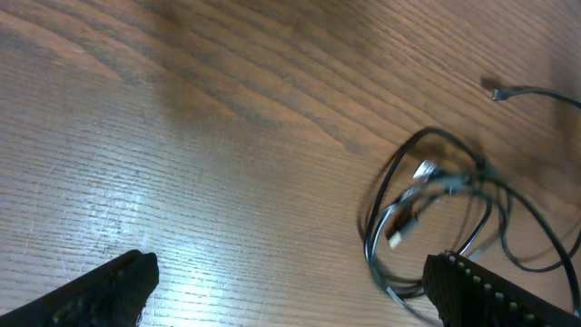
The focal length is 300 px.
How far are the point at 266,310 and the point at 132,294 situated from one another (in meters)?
0.184

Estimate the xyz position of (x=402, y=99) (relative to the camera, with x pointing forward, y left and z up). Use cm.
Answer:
(24.2, -9.1, 5.3)

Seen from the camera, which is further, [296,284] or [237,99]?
[296,284]

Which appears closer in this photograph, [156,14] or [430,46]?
[156,14]

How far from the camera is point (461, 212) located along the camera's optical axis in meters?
0.295

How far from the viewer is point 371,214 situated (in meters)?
0.258

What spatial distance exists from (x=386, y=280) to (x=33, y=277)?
0.906 ft

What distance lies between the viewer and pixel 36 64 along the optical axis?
0.162m

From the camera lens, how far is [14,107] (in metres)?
0.163

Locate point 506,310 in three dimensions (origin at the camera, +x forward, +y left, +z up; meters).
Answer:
(0.065, -0.048, -0.033)

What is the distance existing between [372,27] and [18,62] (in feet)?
0.732

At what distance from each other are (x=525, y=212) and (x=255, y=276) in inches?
12.14

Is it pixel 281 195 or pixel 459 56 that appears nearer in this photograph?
pixel 281 195

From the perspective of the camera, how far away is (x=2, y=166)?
0.168m

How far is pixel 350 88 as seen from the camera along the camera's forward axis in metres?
0.225

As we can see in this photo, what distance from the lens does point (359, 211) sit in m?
0.254

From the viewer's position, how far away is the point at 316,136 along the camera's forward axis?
225 mm
